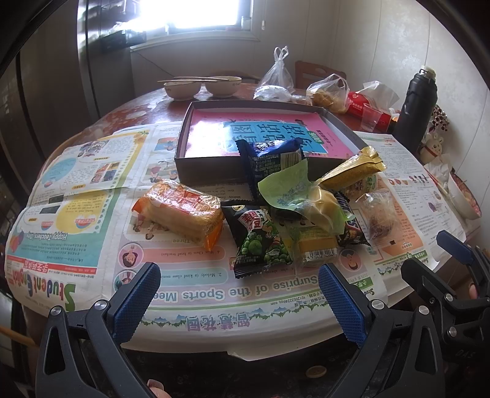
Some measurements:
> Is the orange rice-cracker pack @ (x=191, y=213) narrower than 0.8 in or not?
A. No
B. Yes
A
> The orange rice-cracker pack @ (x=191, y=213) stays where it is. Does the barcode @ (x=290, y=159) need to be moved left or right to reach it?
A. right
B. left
B
